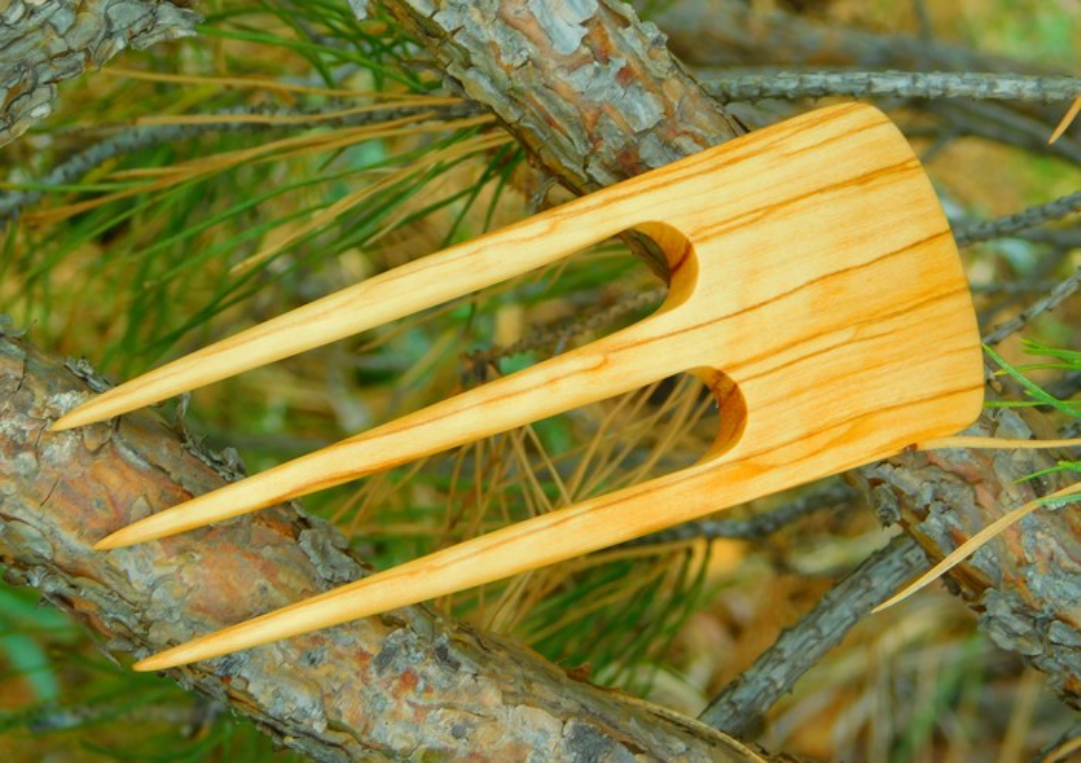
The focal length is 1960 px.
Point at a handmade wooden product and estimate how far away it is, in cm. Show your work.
Pixel: (735, 314)
Opposite edges: (102, 545), (952, 252)
Size in pixels = √((952 − 102)² + (545 − 252)²) = 899 px
Real size ≈ 12.3 cm
Distance = focal length × real size ÷ size in pixels = 1960 × 12.3 ÷ 899 = 26.8 cm
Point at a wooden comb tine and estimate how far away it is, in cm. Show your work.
Pixel: (477, 559)
Opposite edges: (135, 666), (751, 481)
Size in pixels = √((751 − 135)² + (666 − 481)²) = 643 px
Real size ≈ 8.7 cm
Distance = focal length × real size ÷ size in pixels = 1960 × 8.7 ÷ 643 = 26.5 cm
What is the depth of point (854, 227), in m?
0.270
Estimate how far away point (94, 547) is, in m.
0.265
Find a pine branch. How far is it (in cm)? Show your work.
Pixel: (891, 85)
Opposite edges: (706, 82), (1080, 88)
Size in pixels = √((1080 − 706)² + (88 − 82)²) = 374 px
Real size ≈ 5.7 cm
Distance = focal length × real size ÷ size in pixels = 1960 × 5.7 ÷ 374 = 29.9 cm
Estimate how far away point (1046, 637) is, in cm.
29.8
